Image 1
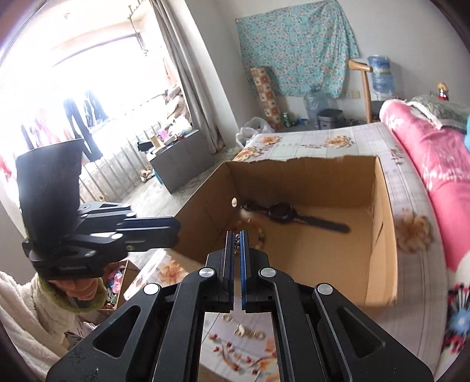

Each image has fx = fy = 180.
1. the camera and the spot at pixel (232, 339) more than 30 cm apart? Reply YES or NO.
NO
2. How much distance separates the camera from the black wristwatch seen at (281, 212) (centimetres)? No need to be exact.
29
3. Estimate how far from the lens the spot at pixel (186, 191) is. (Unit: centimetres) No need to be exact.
151
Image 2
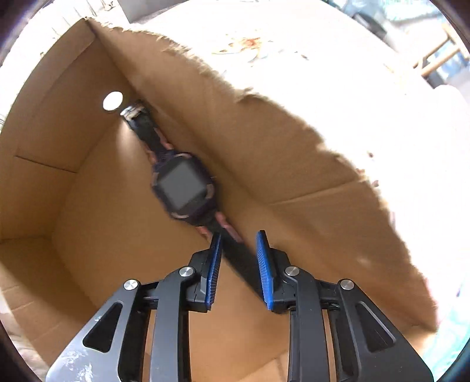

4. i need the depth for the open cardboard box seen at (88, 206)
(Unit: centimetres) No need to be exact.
13
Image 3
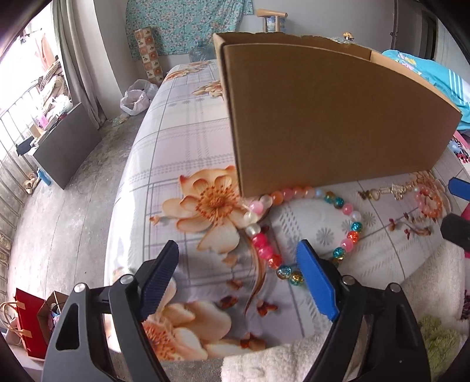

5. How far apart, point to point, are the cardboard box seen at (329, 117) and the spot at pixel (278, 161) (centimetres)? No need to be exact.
4
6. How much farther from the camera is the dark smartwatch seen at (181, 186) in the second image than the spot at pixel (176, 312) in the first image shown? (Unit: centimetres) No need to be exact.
7
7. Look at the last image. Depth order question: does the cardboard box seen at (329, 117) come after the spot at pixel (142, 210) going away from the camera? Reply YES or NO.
NO
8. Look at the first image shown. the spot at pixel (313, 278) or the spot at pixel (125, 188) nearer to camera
spot at pixel (313, 278)
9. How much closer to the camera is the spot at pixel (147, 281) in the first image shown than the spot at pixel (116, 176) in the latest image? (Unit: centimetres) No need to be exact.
54
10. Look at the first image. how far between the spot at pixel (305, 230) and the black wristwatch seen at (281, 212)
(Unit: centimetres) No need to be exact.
5
